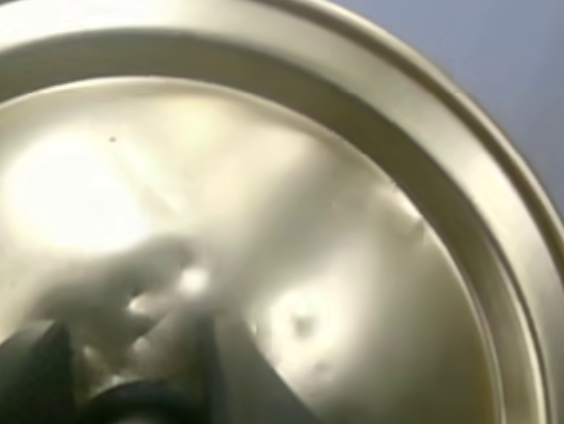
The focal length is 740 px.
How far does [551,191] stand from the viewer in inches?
18.32

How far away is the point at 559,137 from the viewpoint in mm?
452

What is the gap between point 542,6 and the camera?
16.06 inches

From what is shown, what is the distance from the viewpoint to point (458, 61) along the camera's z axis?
39.4cm

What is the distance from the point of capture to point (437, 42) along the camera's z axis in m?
0.383
